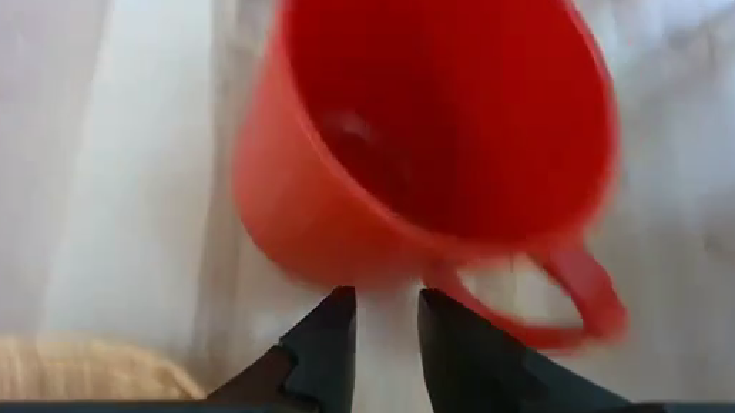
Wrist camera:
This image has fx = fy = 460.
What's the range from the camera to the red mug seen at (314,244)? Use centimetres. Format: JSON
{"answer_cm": 12.0}
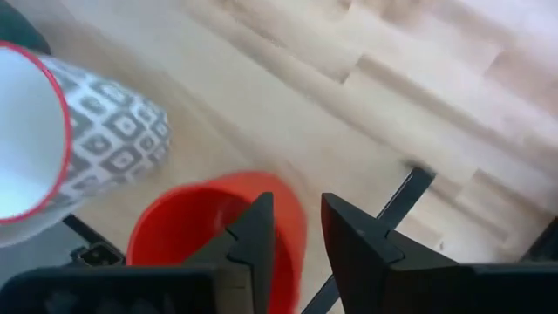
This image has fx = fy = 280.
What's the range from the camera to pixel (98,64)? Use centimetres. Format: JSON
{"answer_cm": 24.1}
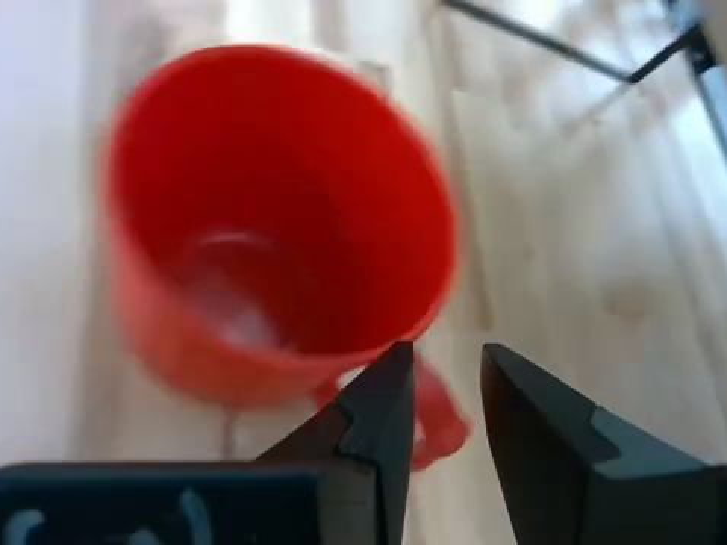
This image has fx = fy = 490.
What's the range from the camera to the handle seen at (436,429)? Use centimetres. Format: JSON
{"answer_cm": 12.3}
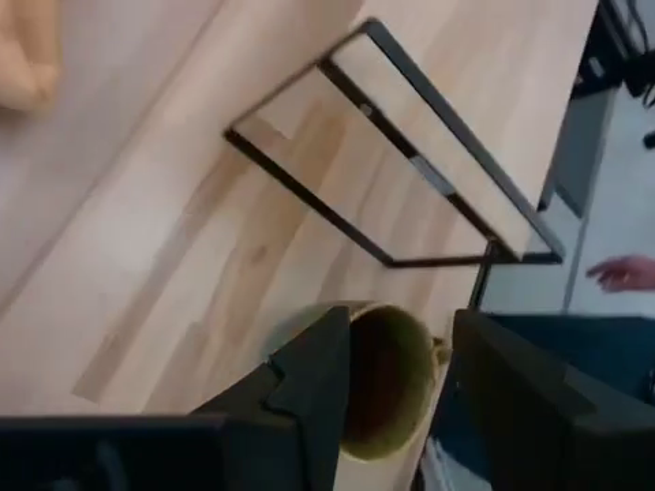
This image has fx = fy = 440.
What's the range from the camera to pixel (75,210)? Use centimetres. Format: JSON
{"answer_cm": 27.5}
